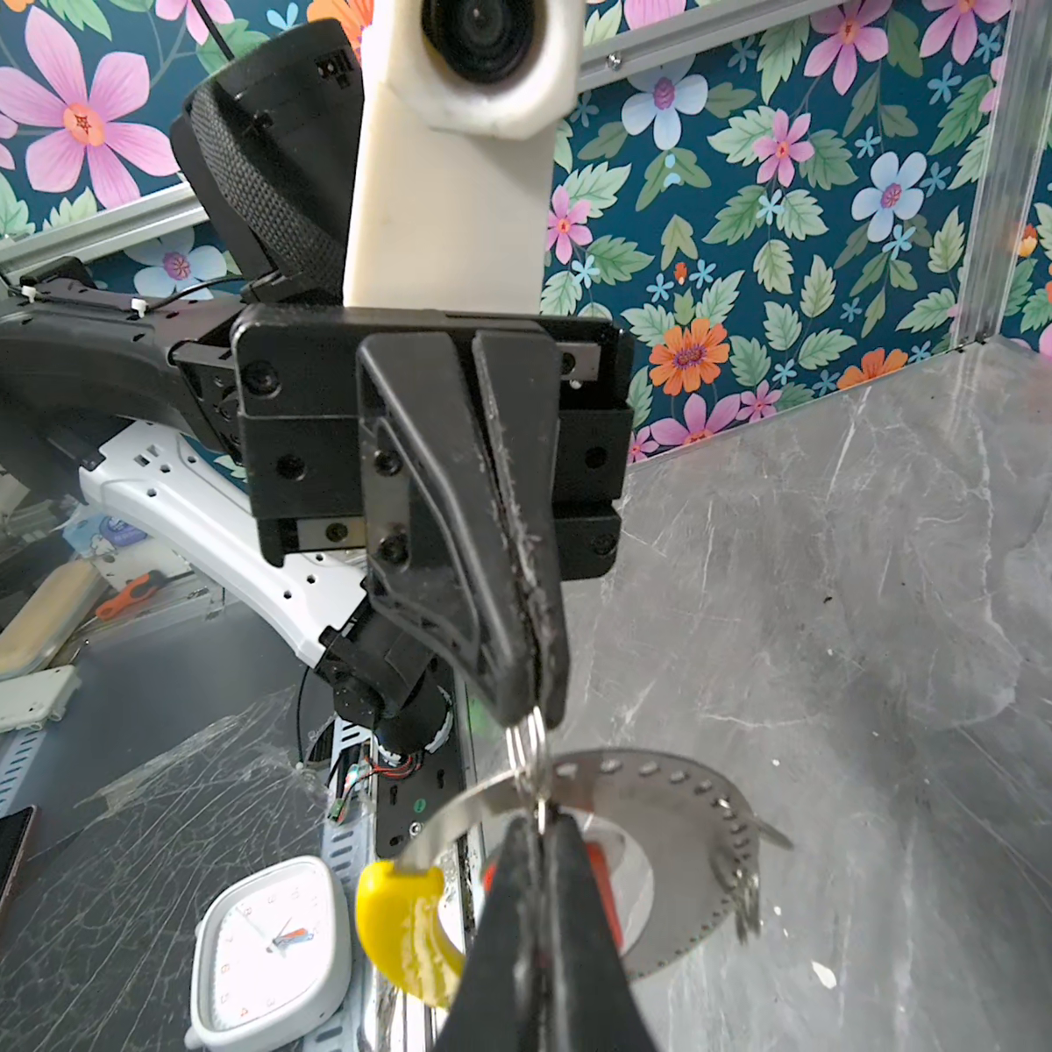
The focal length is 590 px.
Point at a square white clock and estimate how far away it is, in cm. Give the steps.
Pixel: (274, 951)
Opposite edges: (195, 946), (351, 963)
Span in pixels = √((351 - 195)² + (963 - 946)²) = 157 px
Physical span ≈ 10.4 cm
Distance from the camera = focal length · physical span / span in pixels = 590 · 10.4 / 157 = 39.1 cm
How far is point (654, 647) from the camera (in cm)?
52.5
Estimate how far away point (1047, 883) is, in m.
0.34
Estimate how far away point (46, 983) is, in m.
0.44
